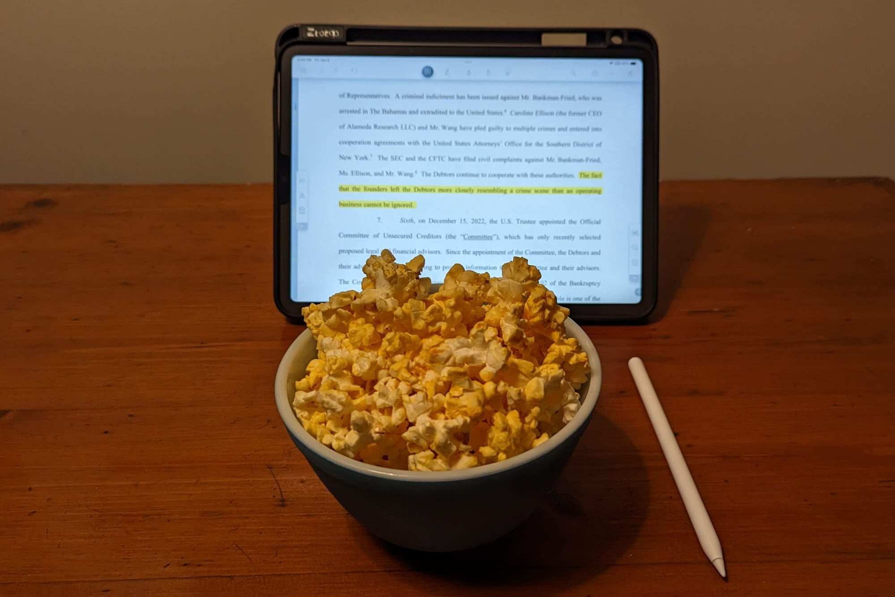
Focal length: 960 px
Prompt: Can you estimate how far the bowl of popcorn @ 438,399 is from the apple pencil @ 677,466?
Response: 17.6 centimetres

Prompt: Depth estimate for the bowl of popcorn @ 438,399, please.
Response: 40.9 centimetres

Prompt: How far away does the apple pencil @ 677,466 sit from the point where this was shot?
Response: 51.9 centimetres

